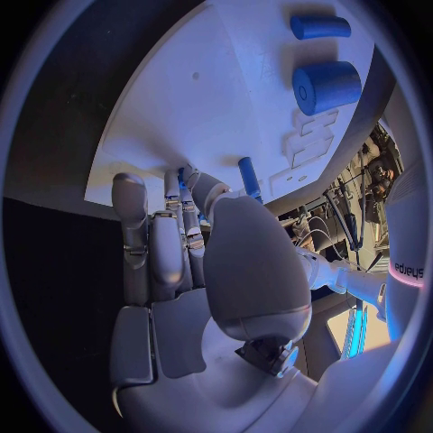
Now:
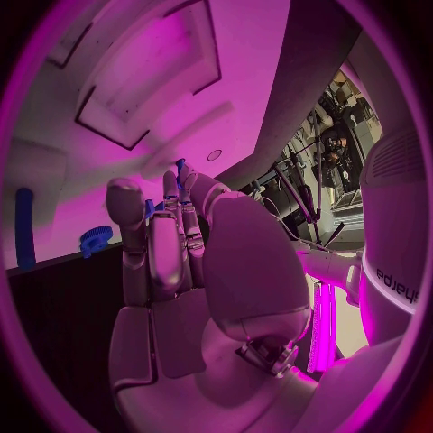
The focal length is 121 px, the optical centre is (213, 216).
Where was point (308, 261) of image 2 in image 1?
[349, 278]
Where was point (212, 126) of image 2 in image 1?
[309, 164]
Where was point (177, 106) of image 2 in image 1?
[310, 158]
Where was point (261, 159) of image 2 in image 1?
[319, 185]
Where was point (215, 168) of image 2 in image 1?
[296, 186]
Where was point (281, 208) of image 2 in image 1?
[326, 237]
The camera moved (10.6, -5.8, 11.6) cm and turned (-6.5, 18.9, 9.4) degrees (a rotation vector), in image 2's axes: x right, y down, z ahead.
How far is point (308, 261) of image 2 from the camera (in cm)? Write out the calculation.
Same point in image 1: (349, 278)
Lens distortion: too large to triangulate
Depth by eye ≈ 36.1 cm
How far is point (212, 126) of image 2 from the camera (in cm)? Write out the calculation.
Same point in image 1: (309, 164)
Lens distortion: too large to triangulate
Depth by eye ≈ 10.8 cm
